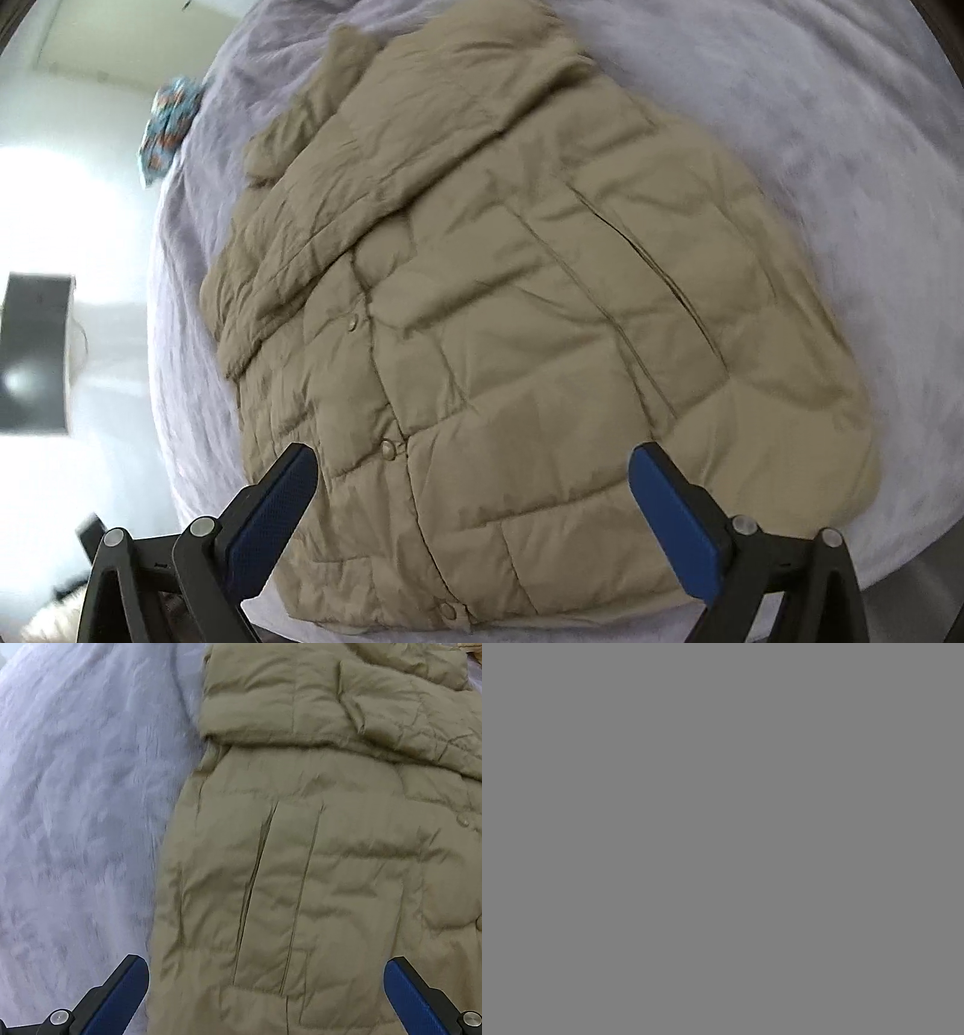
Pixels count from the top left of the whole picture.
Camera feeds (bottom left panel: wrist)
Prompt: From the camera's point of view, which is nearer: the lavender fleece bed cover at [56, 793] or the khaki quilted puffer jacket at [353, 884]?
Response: It looks like the khaki quilted puffer jacket is nearer.

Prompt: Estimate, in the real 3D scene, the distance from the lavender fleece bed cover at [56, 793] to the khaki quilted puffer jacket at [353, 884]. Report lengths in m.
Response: The distance is about 0.33 m.

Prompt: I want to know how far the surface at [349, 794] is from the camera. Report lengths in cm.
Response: That's 23 cm.

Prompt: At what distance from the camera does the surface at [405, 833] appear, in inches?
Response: Maybe 8 in.

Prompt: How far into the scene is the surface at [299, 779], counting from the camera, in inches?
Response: Its depth is about 9 in.

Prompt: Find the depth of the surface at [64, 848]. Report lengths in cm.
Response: Around 25 cm.

